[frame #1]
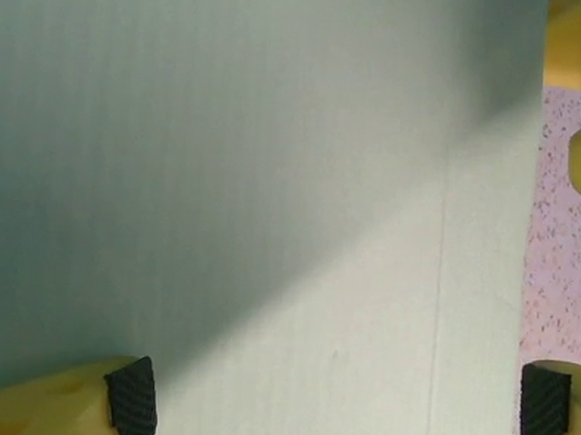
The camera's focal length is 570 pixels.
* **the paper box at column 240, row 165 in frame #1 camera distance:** 111 mm
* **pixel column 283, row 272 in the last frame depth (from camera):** 117 mm
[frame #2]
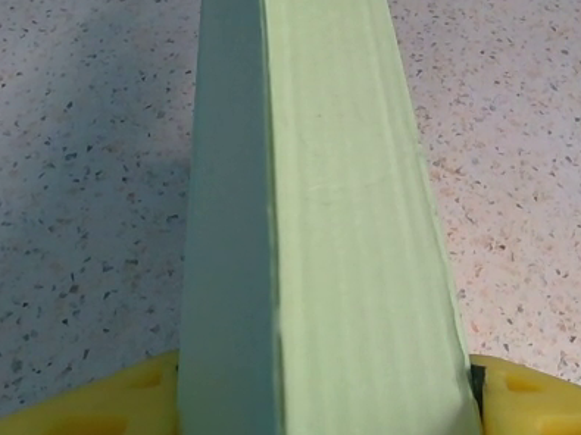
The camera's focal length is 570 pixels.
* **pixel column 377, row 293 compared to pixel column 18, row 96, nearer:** pixel column 377, row 293
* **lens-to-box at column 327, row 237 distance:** 87 mm
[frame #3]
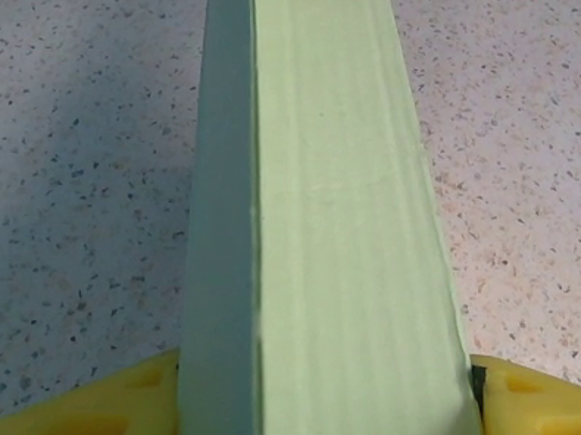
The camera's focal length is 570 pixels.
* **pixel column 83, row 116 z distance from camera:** 253 mm
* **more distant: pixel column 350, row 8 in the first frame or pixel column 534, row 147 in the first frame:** pixel column 534, row 147 in the first frame
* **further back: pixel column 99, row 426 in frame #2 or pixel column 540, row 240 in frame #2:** pixel column 540, row 240 in frame #2
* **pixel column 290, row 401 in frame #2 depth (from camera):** 72 mm
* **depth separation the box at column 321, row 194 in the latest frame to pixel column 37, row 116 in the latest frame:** 160 mm
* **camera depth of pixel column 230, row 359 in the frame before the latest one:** 77 mm
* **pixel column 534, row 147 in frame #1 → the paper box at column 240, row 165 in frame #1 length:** 92 mm
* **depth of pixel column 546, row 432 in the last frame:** 68 mm
